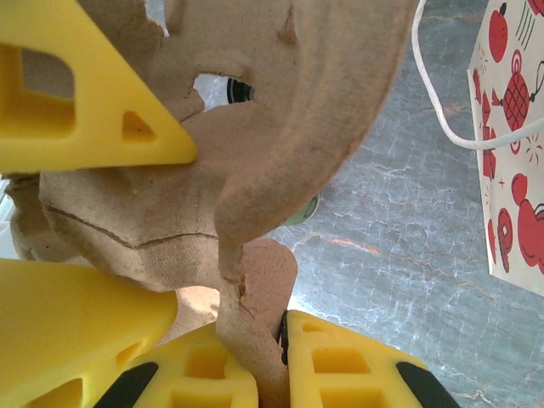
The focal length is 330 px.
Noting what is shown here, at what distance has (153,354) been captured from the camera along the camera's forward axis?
0.218 feet

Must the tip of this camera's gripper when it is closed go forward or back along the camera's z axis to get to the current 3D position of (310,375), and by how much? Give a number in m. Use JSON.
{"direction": "back", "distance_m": 0.034}

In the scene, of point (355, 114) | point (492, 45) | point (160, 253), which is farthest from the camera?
point (492, 45)

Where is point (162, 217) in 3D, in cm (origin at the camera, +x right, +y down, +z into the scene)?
(-2.1, 0.3, 6.2)

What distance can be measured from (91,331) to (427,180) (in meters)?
0.347

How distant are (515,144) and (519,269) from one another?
86 millimetres

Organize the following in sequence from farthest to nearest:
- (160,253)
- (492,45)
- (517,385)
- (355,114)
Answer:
(517,385), (492,45), (160,253), (355,114)

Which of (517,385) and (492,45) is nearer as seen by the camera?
(492,45)

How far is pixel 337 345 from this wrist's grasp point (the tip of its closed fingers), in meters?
0.027

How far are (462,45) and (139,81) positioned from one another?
1.309 feet

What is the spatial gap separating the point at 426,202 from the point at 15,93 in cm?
35.7

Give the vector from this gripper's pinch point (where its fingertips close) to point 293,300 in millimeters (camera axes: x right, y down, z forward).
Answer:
(21, 81, 297)

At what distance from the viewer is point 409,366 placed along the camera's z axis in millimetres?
61

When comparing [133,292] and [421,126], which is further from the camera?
[421,126]

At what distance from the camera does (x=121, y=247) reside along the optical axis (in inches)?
2.54

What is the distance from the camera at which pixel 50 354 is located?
5.7 cm

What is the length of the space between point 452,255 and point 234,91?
298 millimetres

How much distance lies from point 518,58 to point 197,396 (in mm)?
257

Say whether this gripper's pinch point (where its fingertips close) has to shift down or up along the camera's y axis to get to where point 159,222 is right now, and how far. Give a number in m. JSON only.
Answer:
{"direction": "up", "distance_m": 0.031}

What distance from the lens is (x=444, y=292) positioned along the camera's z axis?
32.7 centimetres

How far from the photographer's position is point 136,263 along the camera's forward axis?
65 mm

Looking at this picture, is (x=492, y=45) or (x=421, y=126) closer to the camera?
(x=492, y=45)

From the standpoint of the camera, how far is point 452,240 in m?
0.330

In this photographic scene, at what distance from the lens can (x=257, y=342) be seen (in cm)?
6.1

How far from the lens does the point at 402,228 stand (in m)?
0.351

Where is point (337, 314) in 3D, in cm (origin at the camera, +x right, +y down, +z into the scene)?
(6.9, 12.6, 36.7)

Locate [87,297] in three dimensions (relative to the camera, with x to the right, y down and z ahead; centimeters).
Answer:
(-4.0, 2.0, 7.0)
